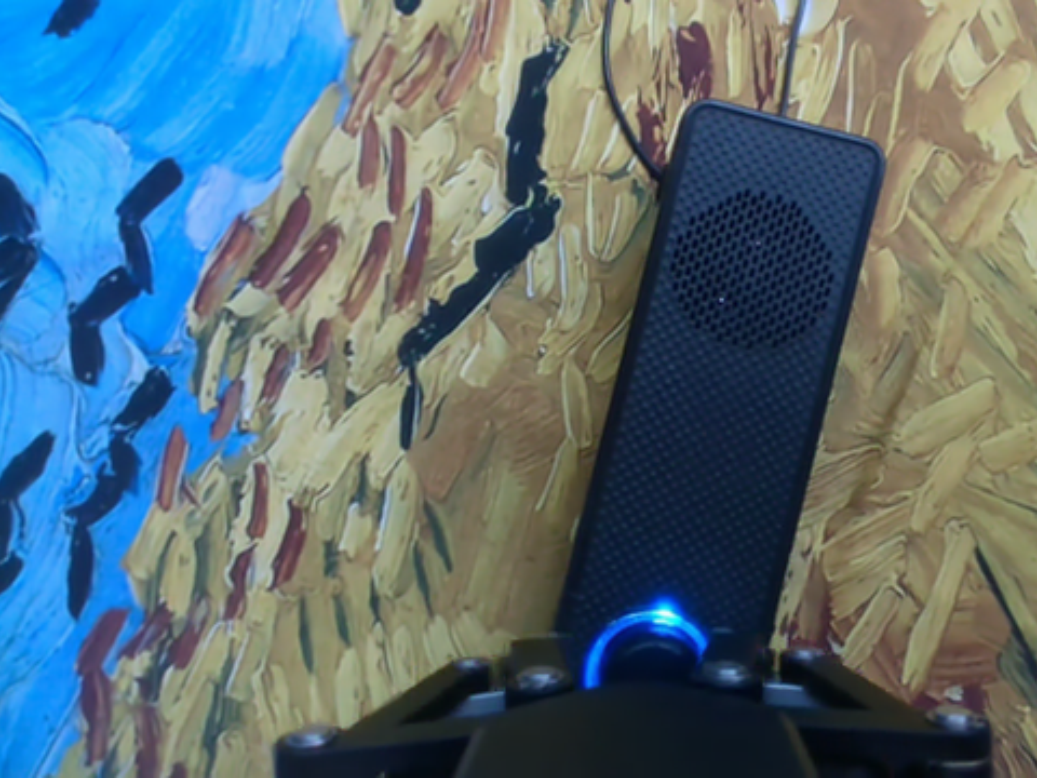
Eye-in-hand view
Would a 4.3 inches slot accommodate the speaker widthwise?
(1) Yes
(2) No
1
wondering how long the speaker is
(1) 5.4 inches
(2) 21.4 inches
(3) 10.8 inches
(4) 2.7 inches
1
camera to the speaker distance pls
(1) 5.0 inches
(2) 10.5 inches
2
